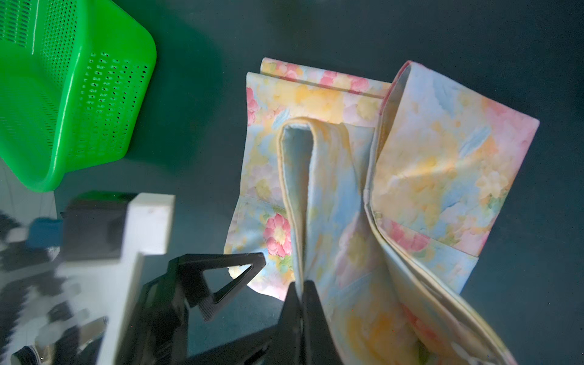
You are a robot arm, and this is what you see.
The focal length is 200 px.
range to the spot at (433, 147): 6 inches
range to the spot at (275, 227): 10 inches
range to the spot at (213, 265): 8 inches
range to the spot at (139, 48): 10 inches
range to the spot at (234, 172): 11 inches
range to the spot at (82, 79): 9 inches
